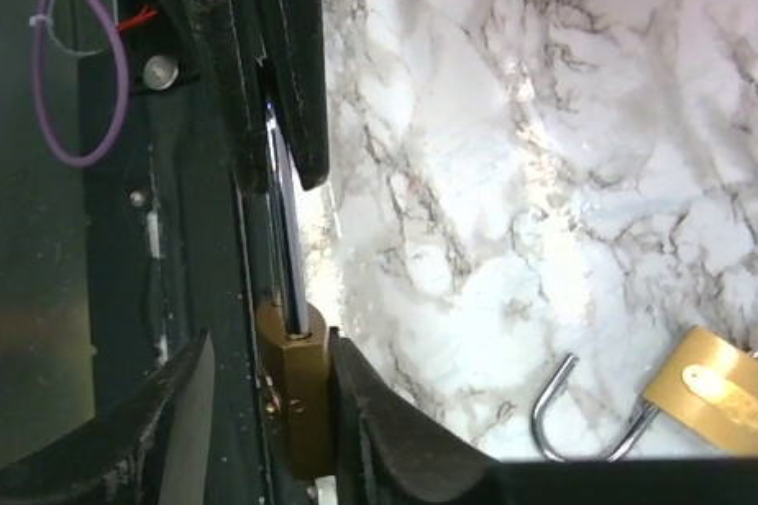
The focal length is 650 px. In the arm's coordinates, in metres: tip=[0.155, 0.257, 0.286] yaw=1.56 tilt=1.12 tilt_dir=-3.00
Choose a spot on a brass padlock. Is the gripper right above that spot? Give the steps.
Brass padlock: at (735, 400)
Where the gripper would land: (415, 392)
Error right in the image ≈ 0.170 m
Error up in the image ≈ -0.009 m
Image right, in the arm's axes = (cos(yaw), sin(yaw)) = (cos(1.56), sin(1.56)) = (0.011, 1.000)
Image up, in the arm's axes = (-sin(yaw), cos(yaw)) = (-1.000, 0.011)
Move = error right · image right + error up · image up = 0.170 · (0.011, 1.000) + (-0.009) · (-1.000, 0.011) = (0.011, 0.170) m
Goal = tip + move = (0.155, 0.257) + (0.011, 0.170) = (0.166, 0.427) m
Length of the move = √(0.011² + 0.170²) = 0.170 m
Lined up (within 0.02 m)? 0.170 ≥ 0.02, so no
